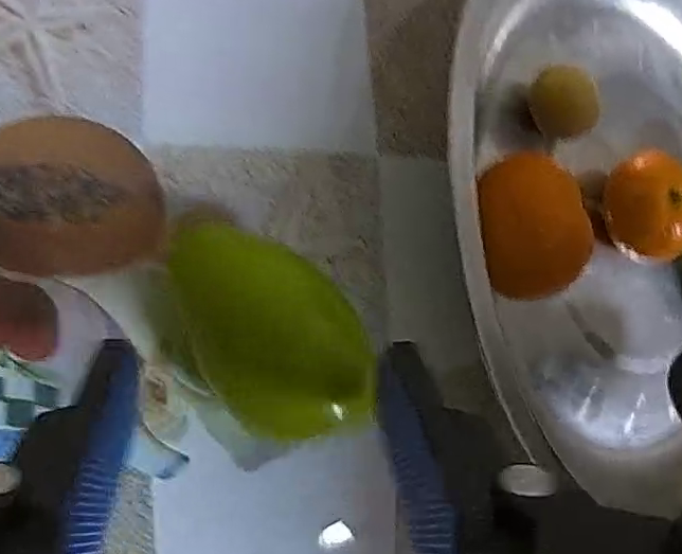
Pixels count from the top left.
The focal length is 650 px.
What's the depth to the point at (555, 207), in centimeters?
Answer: About 16.6 cm from the camera.
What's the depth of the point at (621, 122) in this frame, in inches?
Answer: About 9.1 in from the camera.
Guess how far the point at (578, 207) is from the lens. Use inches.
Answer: The point at (578, 207) sits about 6.7 in away.
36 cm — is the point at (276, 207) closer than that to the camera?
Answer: yes
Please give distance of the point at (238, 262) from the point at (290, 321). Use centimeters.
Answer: roughly 1.7 cm
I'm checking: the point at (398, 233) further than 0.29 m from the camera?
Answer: no
